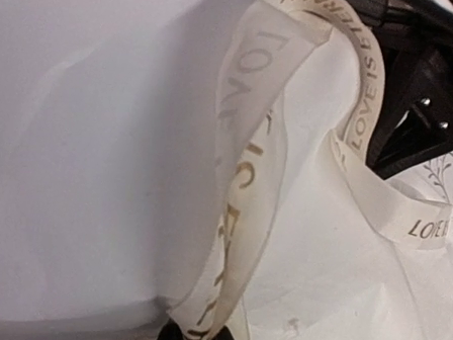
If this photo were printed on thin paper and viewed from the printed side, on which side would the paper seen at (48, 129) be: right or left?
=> left
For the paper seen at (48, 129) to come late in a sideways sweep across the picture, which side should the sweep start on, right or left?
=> right
